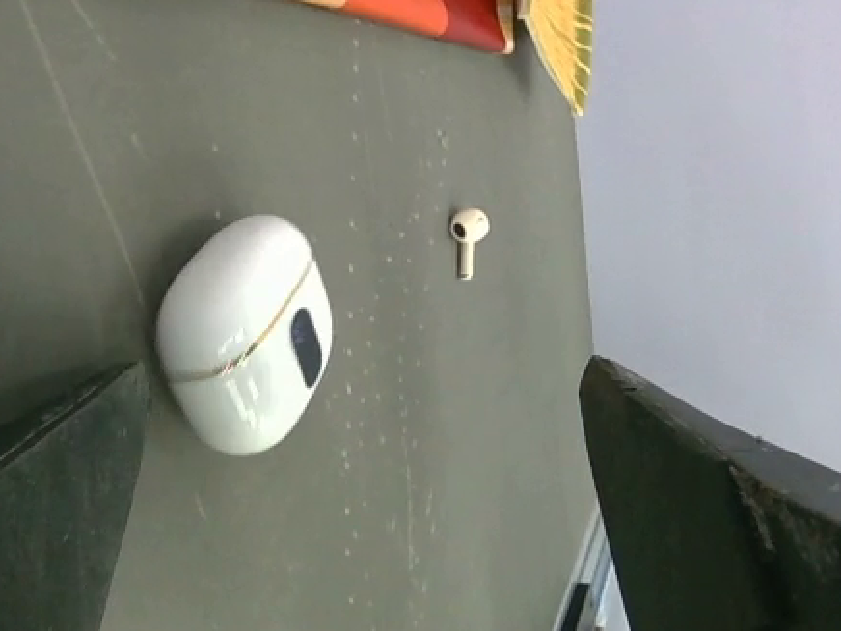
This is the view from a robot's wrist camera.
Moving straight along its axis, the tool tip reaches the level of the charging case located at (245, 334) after 1.1cm.
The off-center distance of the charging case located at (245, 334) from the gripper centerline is 2.4cm left.
